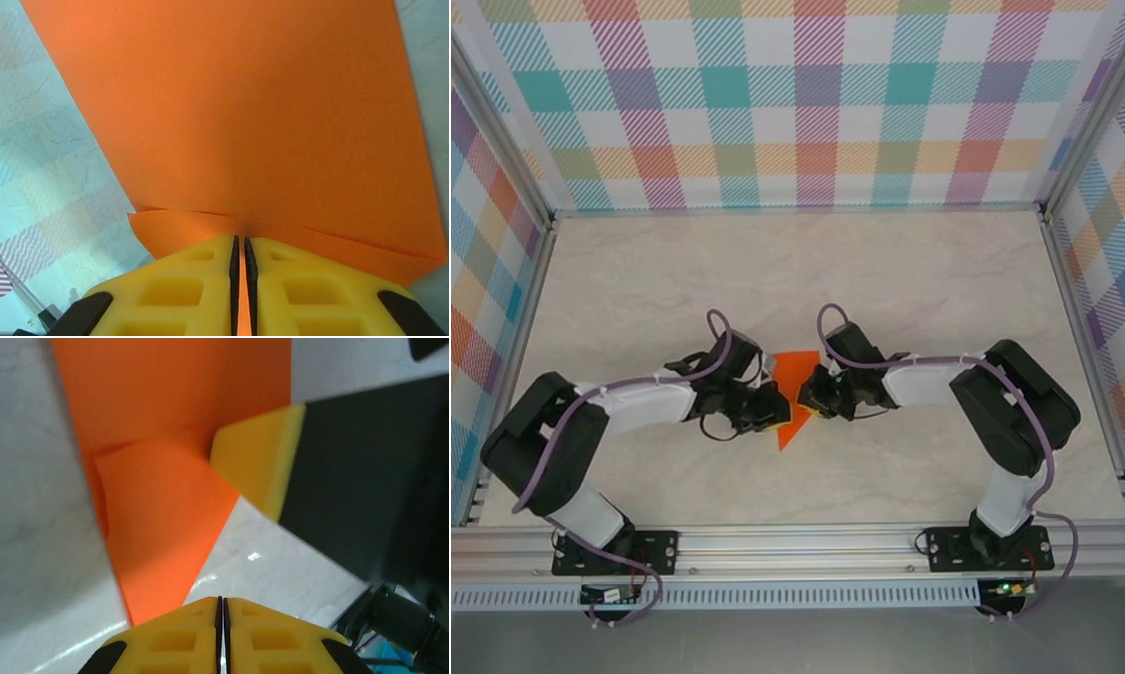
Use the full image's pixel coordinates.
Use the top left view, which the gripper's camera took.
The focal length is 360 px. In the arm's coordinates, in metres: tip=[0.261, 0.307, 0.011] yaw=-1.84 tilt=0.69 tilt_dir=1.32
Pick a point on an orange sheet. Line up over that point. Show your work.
Orange sheet: at (225, 63)
Going straight down, the gripper lands at: (257, 240)
Gap right in the image ~ -0.008 m
Gap up in the image ~ 0.049 m
Image right, in the arm's axes = (cos(yaw), sin(yaw)) = (cos(-1.84), sin(-1.84)) = (-0.266, -0.964)
Image up, in the arm's axes = (-sin(yaw), cos(yaw)) = (0.964, -0.266)
Move = gap right * image right + gap up * image up = -0.008 * (-0.266, -0.964) + 0.049 * (0.964, -0.266) = (0.049, -0.005) m
Target = tip + move = (0.261, 0.307) + (0.049, -0.005) = (0.310, 0.302) m
Length of the move = sqrt(0.049**2 + (-0.005)**2) = 0.049 m
Lined up before the move (within 0.02 m)? 0.049 >= 0.02, so no
